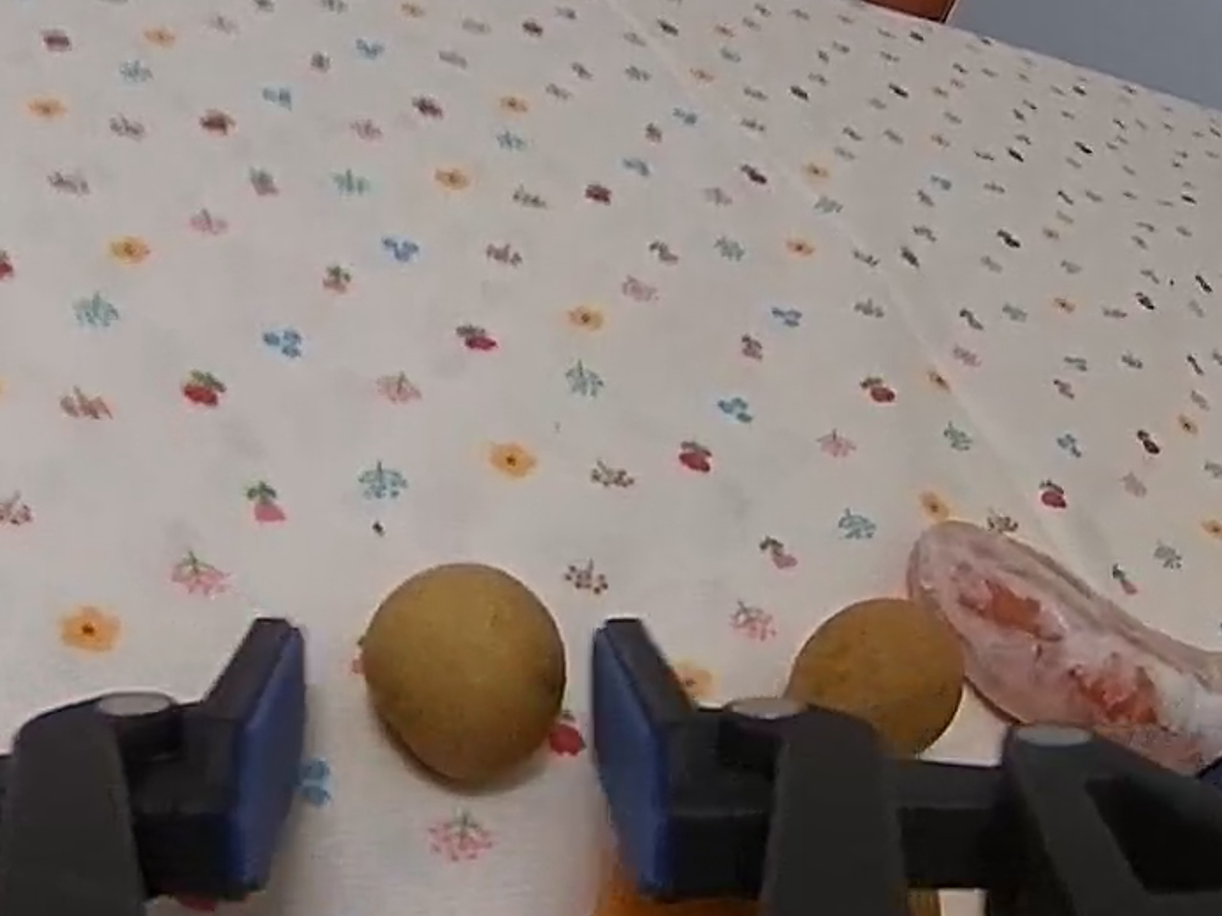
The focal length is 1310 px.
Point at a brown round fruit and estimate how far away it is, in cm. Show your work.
Location: (463, 653)
Edge pixels: (390, 594), (540, 744)
Apparent size = √((540 - 390)² + (744 - 594)²) = 212 px
Actual size ≈ 2.7 cm
Depth = focal length × actual size / apparent size = 1310 × 2.7 / 212 = 16.7 cm
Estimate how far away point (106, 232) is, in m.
0.24
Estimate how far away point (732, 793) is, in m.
0.11
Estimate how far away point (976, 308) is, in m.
0.32
